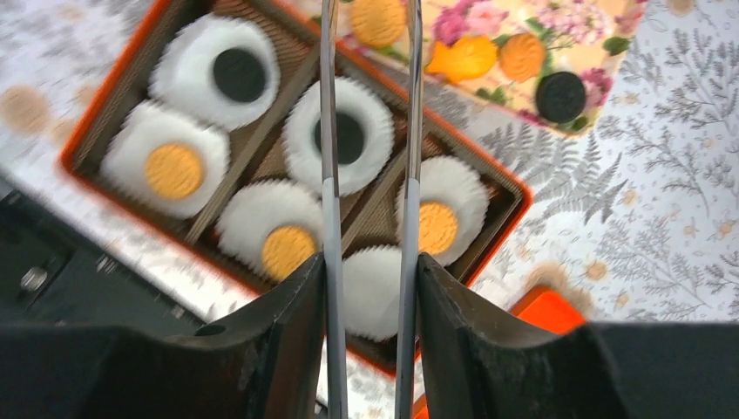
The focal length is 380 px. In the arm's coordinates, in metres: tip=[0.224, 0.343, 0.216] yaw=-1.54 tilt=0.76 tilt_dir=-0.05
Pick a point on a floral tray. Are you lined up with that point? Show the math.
Floral tray: at (583, 30)
Where the gripper would land if lowered vertically: (357, 213)
Offset right in the image ≈ 0.212 m
Offset up in the image ≈ 0.164 m
Image right, in the arm's axes = (cos(yaw), sin(yaw)) = (cos(-1.54), sin(-1.54)) = (0.031, -1.000)
Image up, in the arm's axes = (-sin(yaw), cos(yaw)) = (1.000, 0.031)
Move = offset right · image right + offset up · image up = 0.212 · (0.031, -1.000) + 0.164 · (1.000, 0.031) = (0.171, -0.207) m
New position = tip + move = (0.224, 0.343) + (0.171, -0.207) = (0.395, 0.136) m
Length of the move = √(0.171² + (-0.207)²) = 0.268 m
Lined up (within 0.02 m)? 0.268 ≥ 0.02, so no
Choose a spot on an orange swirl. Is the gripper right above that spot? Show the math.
Orange swirl: at (522, 51)
Where the gripper would land if lowered vertically: (357, 213)
Offset right in the image ≈ 0.147 m
Offset up in the image ≈ 0.139 m
Image right, in the arm's axes = (cos(yaw), sin(yaw)) = (cos(-1.54), sin(-1.54)) = (0.031, -1.000)
Image up, in the arm's axes = (-sin(yaw), cos(yaw)) = (1.000, 0.031)
Move = offset right · image right + offset up · image up = 0.147 · (0.031, -1.000) + 0.139 · (1.000, 0.031) = (0.144, -0.143) m
New position = tip + move = (0.224, 0.343) + (0.144, -0.143) = (0.368, 0.200) m
Length of the move = √(0.144² + (-0.143)²) = 0.203 m
Lined up (within 0.02 m)? 0.203 ≥ 0.02, so no
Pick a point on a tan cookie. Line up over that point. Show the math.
Tan cookie: at (172, 168)
Where the gripper would land if lowered vertically: (357, 213)
Offset right in the image ≈ -0.158 m
Offset up in the image ≈ 0.038 m
Image right, in the arm's axes = (cos(yaw), sin(yaw)) = (cos(-1.54), sin(-1.54)) = (0.031, -1.000)
Image up, in the arm's axes = (-sin(yaw), cos(yaw)) = (1.000, 0.031)
Move = offset right · image right + offset up · image up = -0.158 · (0.031, -1.000) + 0.038 · (1.000, 0.031) = (0.033, 0.159) m
New position = tip + move = (0.224, 0.343) + (0.033, 0.159) = (0.257, 0.502) m
Length of the move = √(0.033² + 0.159²) = 0.162 m
Already lined up (within 0.02 m)? 0.162 ≥ 0.02, so no
